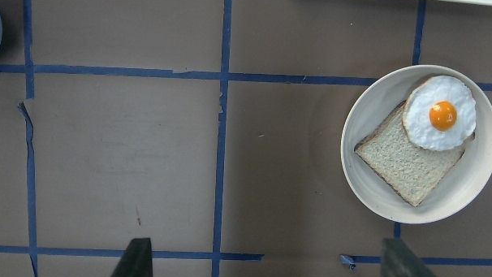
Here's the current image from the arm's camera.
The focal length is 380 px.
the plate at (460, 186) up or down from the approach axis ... down
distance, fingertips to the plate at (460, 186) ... 43.4 cm
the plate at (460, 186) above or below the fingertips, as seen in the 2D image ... above
